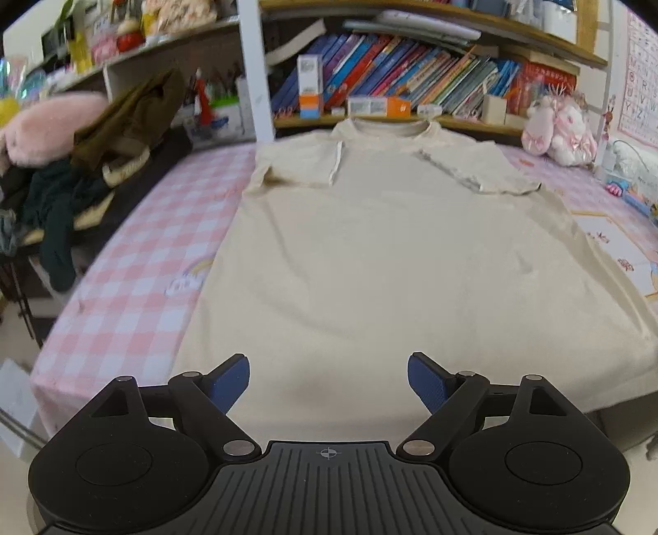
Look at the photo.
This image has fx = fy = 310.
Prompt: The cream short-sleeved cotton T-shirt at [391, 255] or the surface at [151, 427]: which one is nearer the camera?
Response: The surface at [151, 427].

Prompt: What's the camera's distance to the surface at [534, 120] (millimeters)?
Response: Approximately 534 millimeters.

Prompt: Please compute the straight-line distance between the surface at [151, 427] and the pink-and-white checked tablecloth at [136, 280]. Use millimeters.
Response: Approximately 298 millimeters.

